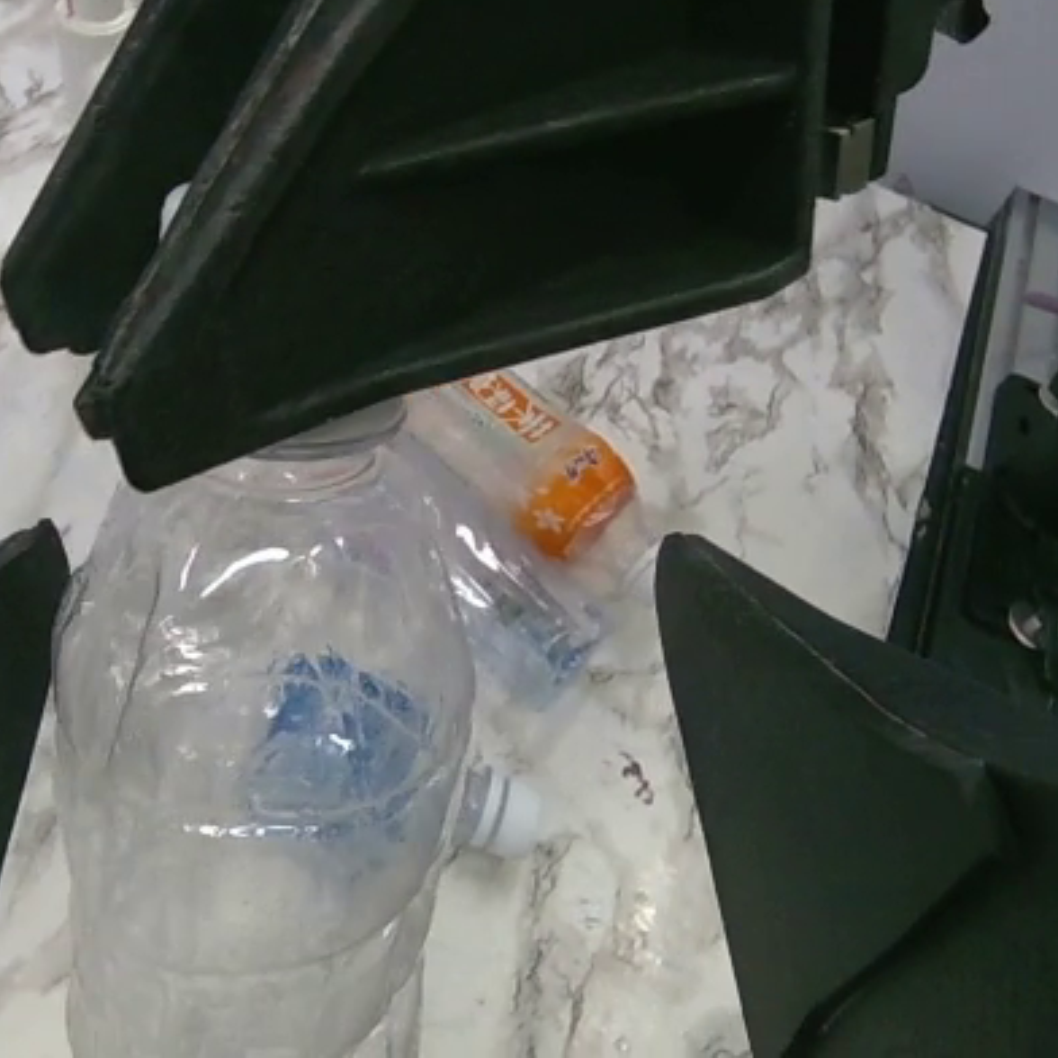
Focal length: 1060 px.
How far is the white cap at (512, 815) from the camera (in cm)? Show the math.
Real size ≈ 3.1 cm
Endpoints: (500, 857), (524, 780)
Size in the image = sqrt((524 - 500)^2 + (857 - 780)^2) = 81 px
Distance from the camera = focal length * real size / size in the image = 1060 * 3.1 / 81 = 40.6 cm
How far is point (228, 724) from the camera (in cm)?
13.2
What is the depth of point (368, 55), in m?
0.10
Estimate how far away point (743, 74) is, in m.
0.11
